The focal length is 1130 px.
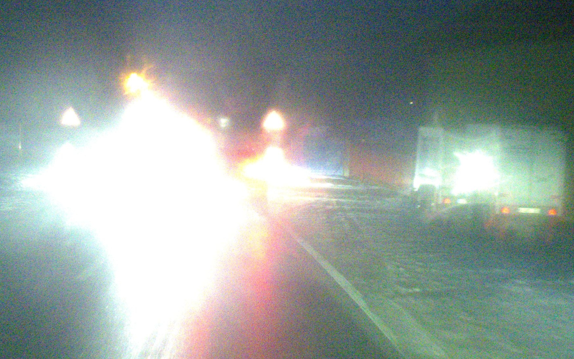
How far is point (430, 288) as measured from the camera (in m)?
12.6

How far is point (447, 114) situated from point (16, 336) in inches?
1174

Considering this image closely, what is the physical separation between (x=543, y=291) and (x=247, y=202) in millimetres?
13107

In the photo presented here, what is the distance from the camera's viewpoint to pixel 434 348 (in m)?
8.64

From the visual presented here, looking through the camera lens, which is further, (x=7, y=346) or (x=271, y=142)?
(x=271, y=142)

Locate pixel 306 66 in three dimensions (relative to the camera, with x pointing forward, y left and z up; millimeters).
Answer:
(53035, -910, 5257)

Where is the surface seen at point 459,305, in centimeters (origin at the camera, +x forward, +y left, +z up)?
(1074, -164, -118)

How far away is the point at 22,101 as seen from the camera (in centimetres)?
5190

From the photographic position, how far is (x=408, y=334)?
949 centimetres

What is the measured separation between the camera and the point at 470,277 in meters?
14.0

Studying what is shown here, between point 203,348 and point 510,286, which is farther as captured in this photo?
point 510,286

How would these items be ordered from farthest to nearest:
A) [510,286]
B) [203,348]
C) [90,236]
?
1. [90,236]
2. [510,286]
3. [203,348]

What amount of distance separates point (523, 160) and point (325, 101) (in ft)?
90.9

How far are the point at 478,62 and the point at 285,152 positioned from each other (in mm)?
19410

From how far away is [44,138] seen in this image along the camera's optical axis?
52.3m

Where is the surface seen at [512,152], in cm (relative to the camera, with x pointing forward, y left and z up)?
(2573, -513, 61)

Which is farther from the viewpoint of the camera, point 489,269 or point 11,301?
point 489,269

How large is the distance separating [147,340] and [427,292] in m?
3.79

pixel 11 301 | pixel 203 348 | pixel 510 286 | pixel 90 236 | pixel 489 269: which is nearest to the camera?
pixel 203 348

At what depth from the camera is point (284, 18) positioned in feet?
173

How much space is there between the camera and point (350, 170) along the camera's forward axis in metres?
53.2

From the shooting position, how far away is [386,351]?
28.8ft

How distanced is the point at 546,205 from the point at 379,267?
11.8 m
